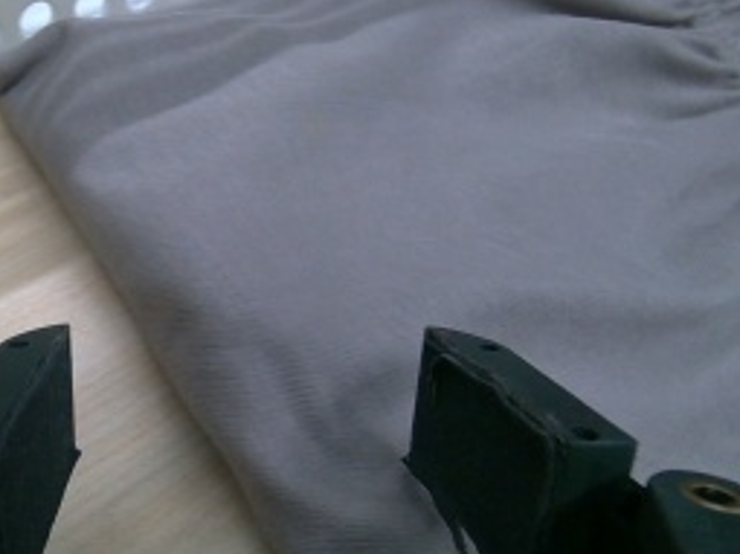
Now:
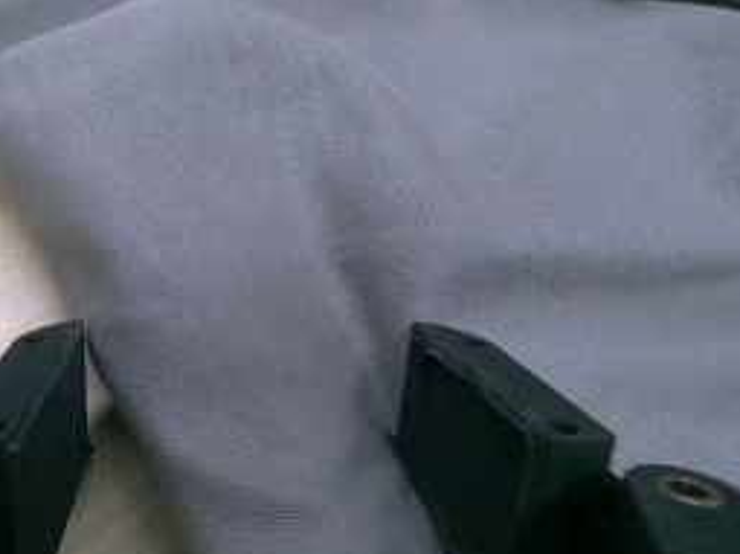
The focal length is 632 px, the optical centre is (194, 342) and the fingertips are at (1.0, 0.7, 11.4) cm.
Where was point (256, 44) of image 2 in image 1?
[309, 136]
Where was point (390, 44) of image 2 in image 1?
[416, 127]
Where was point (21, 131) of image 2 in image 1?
[122, 204]
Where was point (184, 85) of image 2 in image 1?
[257, 170]
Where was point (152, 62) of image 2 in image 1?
[230, 151]
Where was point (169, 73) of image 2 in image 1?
[245, 160]
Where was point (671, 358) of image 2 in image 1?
[648, 390]
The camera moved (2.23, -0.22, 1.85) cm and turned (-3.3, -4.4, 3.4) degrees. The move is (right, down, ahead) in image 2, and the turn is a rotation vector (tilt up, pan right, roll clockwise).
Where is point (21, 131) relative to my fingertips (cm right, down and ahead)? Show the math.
In image 1: (122, 204)
Lens distortion: small
Corrected for the turn = (122, 204) rotated by (3.3, 4.4, -3.4) degrees = (161, 169)
Parallax in x = 161 - 21 = 140 px
Pixels from centre = 161 - 194 = -33 px
Depth = (focal length × move right - pixels from centre × move ahead) / parallax = (632 × 2.23 - (-33) × 1.85) / 140 = (1409.36 - (-61.05)) / 140 = 1470.41 / 140 = 10.5 cm
Right of the camera = (x - centre x) × depth / focal length = (21 - 194) × 10.5 / 632 = -2.9 cm
Down from the camera = (y - centre y) × depth / focal length = (131 - 342) × 10.5 / 632 = -3.5 cm
Offset = (right, down, depth) - fingertips = (-2.9, -3.5, 10.5) - (1.0, 0.7, 11.4) = (-3.9, -4.2, -0.9) cm
Would the fingertips close on that exact spot? no
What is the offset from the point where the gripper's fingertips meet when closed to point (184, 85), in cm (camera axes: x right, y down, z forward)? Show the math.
In image 1: (257, 170)
Lens distortion: small
Corrected for the turn = (257, 170) rotated by (3.3, 4.4, -3.4) degrees = (296, 123)
Parallax in x = 296 - 184 = 112 px
Pixels from centre = 296 - 194 = 102 px
Depth = (focal length × move right - pixels from centre × move ahead) / parallax = (632 × 2.23 - 102 × 1.85) / 112 = (1409.36 - 188.7) / 112 = 1220.66 / 112 = 10.9 cm
Right of the camera = (x - centre x) × depth / focal length = (184 - 194) × 10.9 / 632 = -0.2 cm
Down from the camera = (y - centre y) × depth / focal length = (85 - 342) × 10.9 / 632 = -4.4 cm
Offset = (right, down, depth) - fingertips = (-0.2, -4.4, 10.9) - (1.0, 0.7, 11.4) = (-1.2, -5.1, -0.5) cm
Would the fingertips close on that exact spot? no
